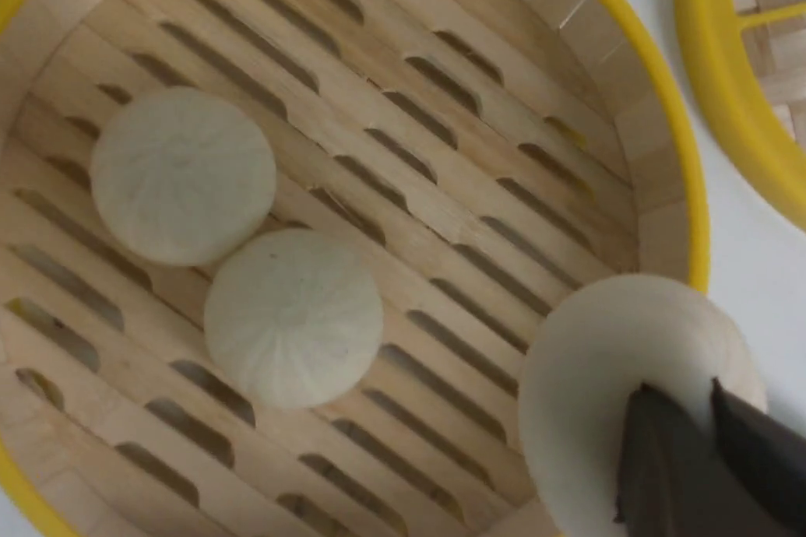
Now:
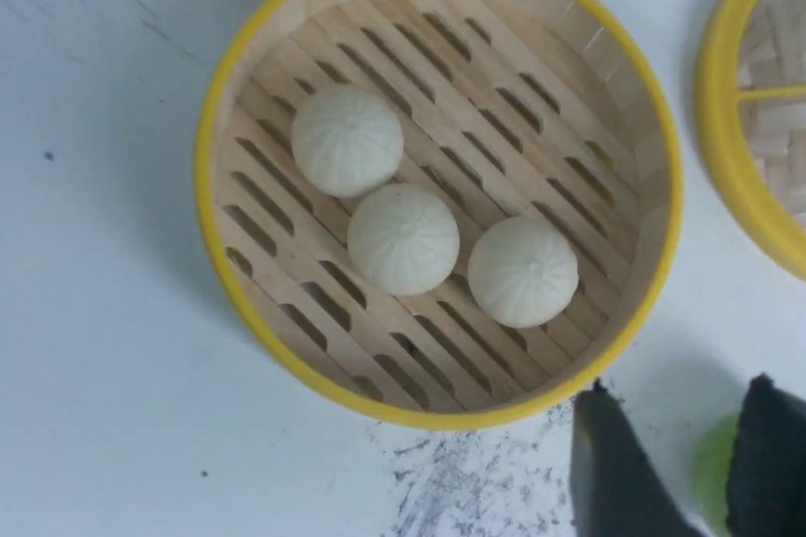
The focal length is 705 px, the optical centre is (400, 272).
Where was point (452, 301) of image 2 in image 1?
[386, 386]
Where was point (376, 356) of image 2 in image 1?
[280, 499]
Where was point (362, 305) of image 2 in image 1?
[248, 421]
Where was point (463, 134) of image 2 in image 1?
[367, 132]
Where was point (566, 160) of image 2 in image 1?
[521, 149]
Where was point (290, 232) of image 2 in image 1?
[119, 325]
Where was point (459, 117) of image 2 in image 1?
[357, 109]
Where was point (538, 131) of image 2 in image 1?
[475, 112]
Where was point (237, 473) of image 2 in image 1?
out of view
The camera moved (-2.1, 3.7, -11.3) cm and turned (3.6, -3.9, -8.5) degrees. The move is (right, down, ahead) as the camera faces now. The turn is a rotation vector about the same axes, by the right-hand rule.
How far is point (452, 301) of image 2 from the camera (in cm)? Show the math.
Same point in image 1: (386, 386)
Lens distortion: small
Without the rotation = (386, 386) rotated by (-3.6, 3.9, 8.5) degrees = (414, 432)
Parallax in y = 432 - 301 = 131 px
Pixels from centre = 432 - 272 = 160 px
Depth = (focal length * move down - pixels from centre * move ahead) / parallax = (705 * 3.7 - 160 * (-11.3)) / 131 = (2608.5 - (-1808)) / 131 = 4416.5 / 131 = 33.7 cm
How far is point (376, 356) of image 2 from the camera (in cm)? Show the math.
Same point in image 1: (280, 499)
Lens distortion: small
Without the rotation = (280, 499) rotated by (-3.6, 3.9, 8.5) degrees = (291, 529)
Parallax in y = 529 - 356 = 173 px
Pixels from centre = 529 - 272 = 257 px
Depth = (focal length * move down - pixels from centre * move ahead) / parallax = (705 * 3.7 - 257 * (-11.3)) / 173 = (2608.5 - (-2904.1)) / 173 = 5512.6 / 173 = 31.9 cm
